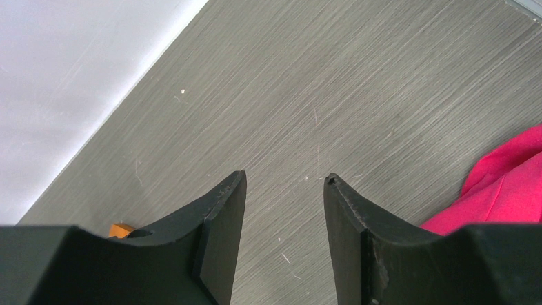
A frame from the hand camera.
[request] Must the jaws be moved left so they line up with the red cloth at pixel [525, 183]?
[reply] no
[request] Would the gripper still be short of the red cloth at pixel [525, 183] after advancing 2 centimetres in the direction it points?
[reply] yes
